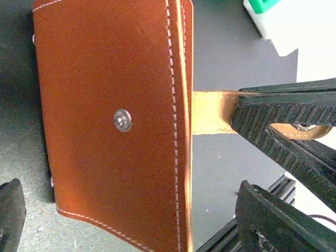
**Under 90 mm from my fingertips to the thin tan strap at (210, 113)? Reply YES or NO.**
YES

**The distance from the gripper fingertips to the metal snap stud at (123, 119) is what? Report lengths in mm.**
28

